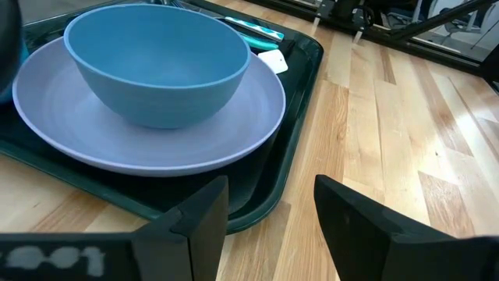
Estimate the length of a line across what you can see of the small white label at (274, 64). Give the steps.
Physical span ≈ 3.7 cm
Edge pixels: (268, 51), (278, 72)
Apparent span = √((278 - 268)² + (72 - 51)²) = 23 px
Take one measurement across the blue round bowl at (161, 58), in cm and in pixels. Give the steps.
Physical span ≈ 12.0 cm
Edge pixels: (70, 54), (241, 78)
Apparent span = √((241 - 70)² + (78 - 54)²) = 173 px
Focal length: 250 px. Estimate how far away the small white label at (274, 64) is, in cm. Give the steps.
Depth = focal length · physical span / apparent span = 250 · 3.7 / 23 = 40.2 cm
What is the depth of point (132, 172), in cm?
17.4
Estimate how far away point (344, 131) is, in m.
0.318
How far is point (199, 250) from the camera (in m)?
0.063
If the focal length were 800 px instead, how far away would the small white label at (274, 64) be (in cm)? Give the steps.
Depth = focal length · physical span / apparent span = 800 · 3.7 / 23 = 128.7 cm
